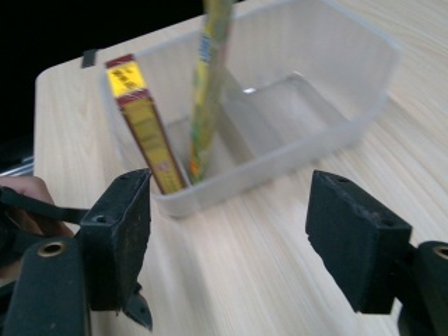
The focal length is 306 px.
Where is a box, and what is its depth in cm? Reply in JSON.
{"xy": [145, 126], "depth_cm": 21.7}
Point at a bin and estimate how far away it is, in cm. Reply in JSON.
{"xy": [331, 132], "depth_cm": 25.3}
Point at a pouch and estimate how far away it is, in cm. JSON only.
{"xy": [209, 90], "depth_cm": 19.2}
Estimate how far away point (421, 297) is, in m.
0.062
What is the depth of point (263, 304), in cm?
23.0
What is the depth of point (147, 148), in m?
0.233
